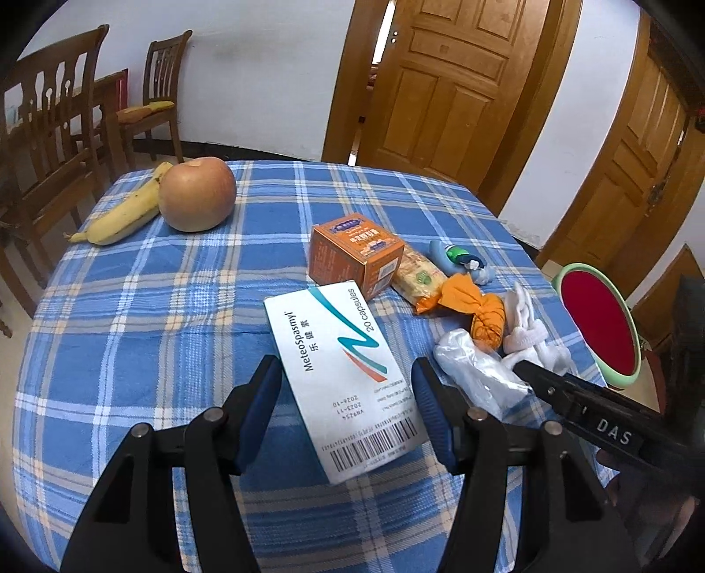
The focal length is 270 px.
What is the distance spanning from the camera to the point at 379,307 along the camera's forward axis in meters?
0.199

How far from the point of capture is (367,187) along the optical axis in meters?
0.329

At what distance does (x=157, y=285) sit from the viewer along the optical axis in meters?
0.169

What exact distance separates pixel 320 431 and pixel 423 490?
0.264 feet

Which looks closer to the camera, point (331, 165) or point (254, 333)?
point (254, 333)

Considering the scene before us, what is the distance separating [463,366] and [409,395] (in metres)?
0.056

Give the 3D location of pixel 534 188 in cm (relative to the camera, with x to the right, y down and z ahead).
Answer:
(94.1, -52.0, 106.6)

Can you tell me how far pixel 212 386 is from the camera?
136 millimetres

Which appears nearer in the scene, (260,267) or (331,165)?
(260,267)

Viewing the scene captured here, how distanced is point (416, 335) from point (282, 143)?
1.468 meters

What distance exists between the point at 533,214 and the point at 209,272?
1517mm

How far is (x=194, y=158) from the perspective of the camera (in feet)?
4.823

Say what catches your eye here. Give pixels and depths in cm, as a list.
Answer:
- sock [529,326]: 16.0 cm
- blue plaid table [132,330]: 14.1 cm
- white medicine box [339,365]: 11.3 cm
- apple [195,195]: 18.0 cm

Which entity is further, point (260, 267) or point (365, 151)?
point (365, 151)

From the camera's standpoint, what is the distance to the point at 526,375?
14.5 cm

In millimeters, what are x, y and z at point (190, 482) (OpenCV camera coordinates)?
(-39, 47, 45)

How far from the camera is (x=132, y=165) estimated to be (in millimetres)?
1028

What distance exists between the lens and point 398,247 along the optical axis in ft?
0.598
